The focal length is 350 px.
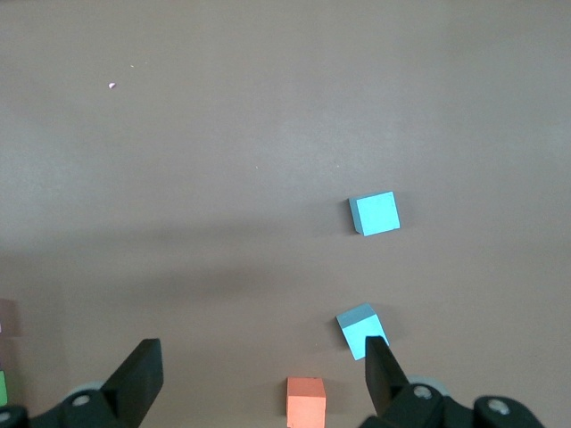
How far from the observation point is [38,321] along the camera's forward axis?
1.939 ft

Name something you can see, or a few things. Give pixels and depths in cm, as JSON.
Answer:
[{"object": "loose orange block", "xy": [305, 402], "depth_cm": 55.8}]

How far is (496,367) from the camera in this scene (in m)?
0.626

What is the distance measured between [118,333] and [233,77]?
480 mm

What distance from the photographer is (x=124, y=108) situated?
56.6cm

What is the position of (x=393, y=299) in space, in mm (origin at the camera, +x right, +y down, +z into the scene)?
(188, 148, 608)

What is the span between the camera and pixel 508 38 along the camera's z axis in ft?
1.891

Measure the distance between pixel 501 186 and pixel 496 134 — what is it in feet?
0.300

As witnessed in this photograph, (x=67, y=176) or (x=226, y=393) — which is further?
(x=226, y=393)

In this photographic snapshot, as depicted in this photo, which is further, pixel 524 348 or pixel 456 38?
pixel 524 348

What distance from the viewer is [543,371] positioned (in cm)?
62.9

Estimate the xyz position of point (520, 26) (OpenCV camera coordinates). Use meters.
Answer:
(0.392, -0.318, 0.575)

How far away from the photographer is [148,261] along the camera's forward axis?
588 millimetres

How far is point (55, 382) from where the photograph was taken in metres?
0.601

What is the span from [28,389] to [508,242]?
2.898ft

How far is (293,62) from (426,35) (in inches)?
8.96

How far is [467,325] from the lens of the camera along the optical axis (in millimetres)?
617
